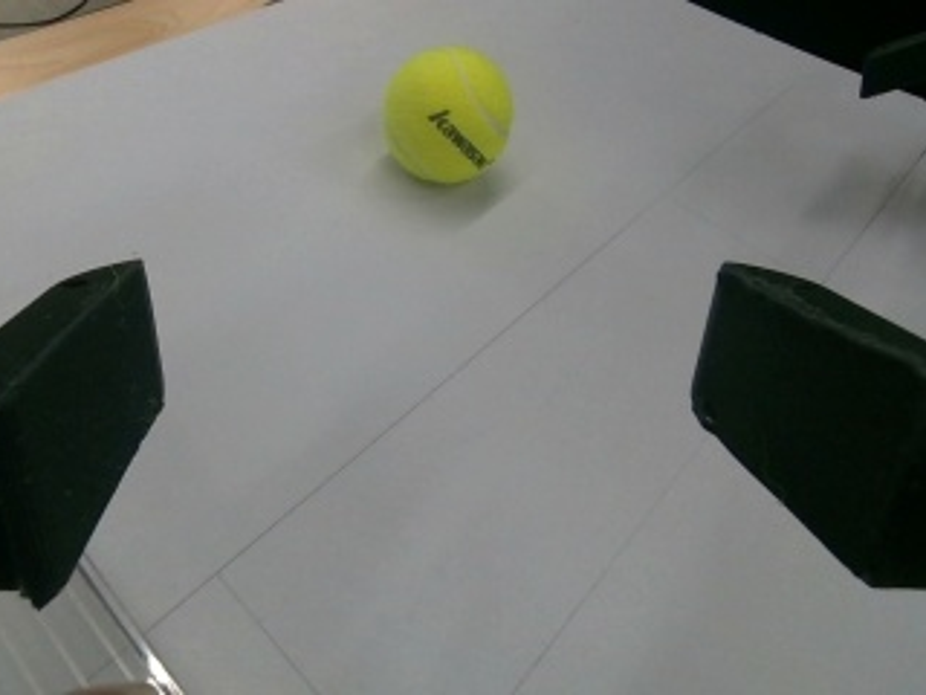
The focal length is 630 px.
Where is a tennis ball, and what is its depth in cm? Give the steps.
Location: (449, 108)
Edge pixels: (448, 47), (448, 183)
Span in pixels = 183 − 47 = 136 px
Physical span ≈ 6.3 cm
Distance from the camera = focal length × physical span / span in pixels = 630 × 6.3 / 136 = 29.2 cm
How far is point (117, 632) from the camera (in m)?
0.188
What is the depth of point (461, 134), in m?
0.297
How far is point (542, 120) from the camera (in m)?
0.389
